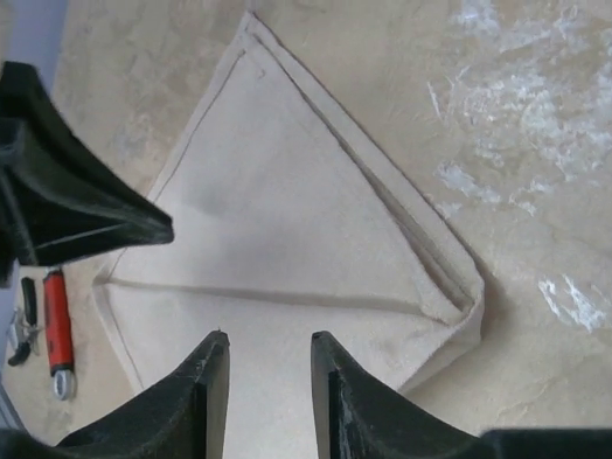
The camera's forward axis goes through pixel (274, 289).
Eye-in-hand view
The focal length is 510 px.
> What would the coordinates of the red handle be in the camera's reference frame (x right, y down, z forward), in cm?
(-22.6, 1.5, 52.3)
